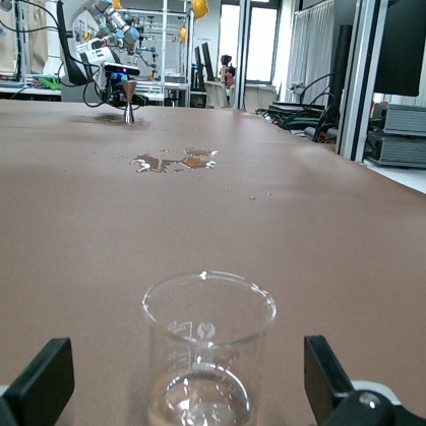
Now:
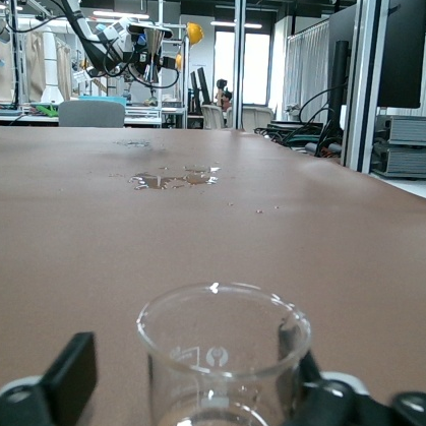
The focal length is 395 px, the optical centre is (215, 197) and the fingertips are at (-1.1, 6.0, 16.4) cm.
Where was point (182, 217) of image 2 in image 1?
[180, 201]
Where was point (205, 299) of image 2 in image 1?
[197, 284]
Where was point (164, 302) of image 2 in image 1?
[163, 286]
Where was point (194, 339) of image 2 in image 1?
[187, 316]
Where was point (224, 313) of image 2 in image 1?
[212, 297]
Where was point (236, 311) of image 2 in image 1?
[222, 296]
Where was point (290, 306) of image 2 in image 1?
[265, 293]
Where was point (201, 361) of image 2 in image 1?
[193, 333]
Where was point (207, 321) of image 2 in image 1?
[199, 303]
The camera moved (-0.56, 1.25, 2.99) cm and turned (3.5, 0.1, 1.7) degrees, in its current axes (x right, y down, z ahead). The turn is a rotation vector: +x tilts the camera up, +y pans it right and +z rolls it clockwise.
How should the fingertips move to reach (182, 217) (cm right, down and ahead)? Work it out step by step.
Same point in image 1: (180, 201)
Lens distortion: small
With the camera's turn undone = (180, 201) rotated by (-3.5, -0.1, -1.7) degrees = (180, 226)
Disparity in y = 226 - 217 = 9 px, too small to triangulate
Depth: about 42.9 cm
Right of the camera = (x - centre x) * depth / focal length = (182 - 215) * 42.9 / 395 = -3.6 cm
Down from the camera = (y - centre y) * depth / focal length = (217 - 197) * 42.9 / 395 = 2.2 cm
From the fingertips = (right, down, depth) - fingertips = (-3.6, 2.2, 42.9) - (-1.1, 6.0, 16.4) = (-2.5, -3.8, 26.5) cm
Between the fingers? no
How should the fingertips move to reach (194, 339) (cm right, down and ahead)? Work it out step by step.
Same point in image 1: (187, 316)
Lens distortion: small
With the camera's turn undone = (187, 316) rotated by (-3.5, -0.1, -1.7) degrees = (190, 344)
Disparity in y = 344 - 339 = 5 px, too small to triangulate
Depth: about 16.8 cm
Right of the camera = (x - centre x) * depth / focal length = (194 - 215) * 16.8 / 395 = -0.9 cm
Down from the camera = (y - centre y) * depth / focal length = (339 - 197) * 16.8 / 395 = 6.0 cm
From the fingertips = (right, down, depth) - fingertips = (-0.9, 6.0, 16.8) - (-1.1, 6.0, 16.4) = (0.2, 0.0, 0.4) cm
Between the fingers? yes
